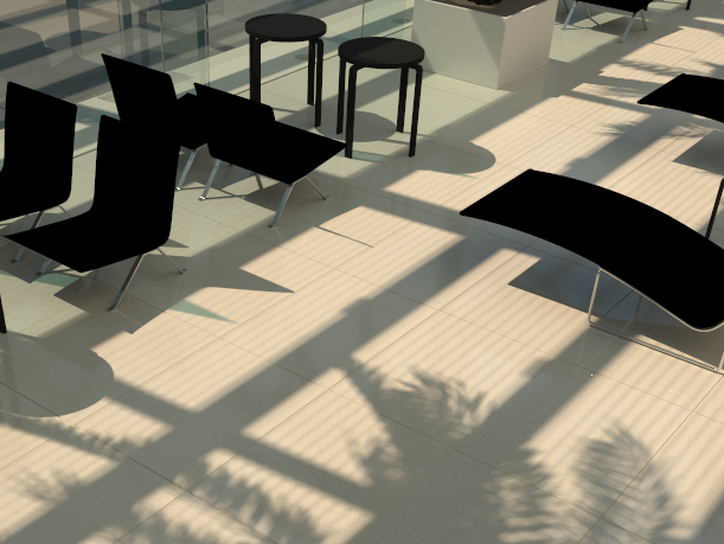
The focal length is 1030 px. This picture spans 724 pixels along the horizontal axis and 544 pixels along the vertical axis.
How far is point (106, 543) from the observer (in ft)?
14.9

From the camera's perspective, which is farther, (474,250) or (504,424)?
(474,250)

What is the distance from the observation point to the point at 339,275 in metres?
6.87

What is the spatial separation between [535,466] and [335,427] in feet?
3.43

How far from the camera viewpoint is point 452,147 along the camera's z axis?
887 cm

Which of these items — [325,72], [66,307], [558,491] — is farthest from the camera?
[325,72]

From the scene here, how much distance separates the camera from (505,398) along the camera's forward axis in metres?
5.73

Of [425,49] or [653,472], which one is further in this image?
[425,49]

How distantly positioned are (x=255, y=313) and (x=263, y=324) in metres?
0.13

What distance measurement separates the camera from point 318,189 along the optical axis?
774 cm

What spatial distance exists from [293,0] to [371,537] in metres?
6.52

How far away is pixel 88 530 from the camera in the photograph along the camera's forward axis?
4606mm

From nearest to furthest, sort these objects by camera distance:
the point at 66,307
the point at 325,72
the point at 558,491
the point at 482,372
1. the point at 558,491
2. the point at 482,372
3. the point at 66,307
4. the point at 325,72

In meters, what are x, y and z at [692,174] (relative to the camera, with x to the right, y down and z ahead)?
(2.61, -0.74, 8.60)

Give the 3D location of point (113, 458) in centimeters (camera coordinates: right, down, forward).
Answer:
(-125, 93, 508)

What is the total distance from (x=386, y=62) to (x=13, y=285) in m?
3.37

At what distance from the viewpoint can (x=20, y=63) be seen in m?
7.65

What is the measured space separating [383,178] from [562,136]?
184 cm

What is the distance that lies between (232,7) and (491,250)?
3593 mm

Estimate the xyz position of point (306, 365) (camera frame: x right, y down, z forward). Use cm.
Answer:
(-32, 54, 591)

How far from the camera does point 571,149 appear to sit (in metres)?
8.94

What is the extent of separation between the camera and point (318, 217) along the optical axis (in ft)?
24.9

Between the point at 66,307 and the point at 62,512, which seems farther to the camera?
the point at 66,307
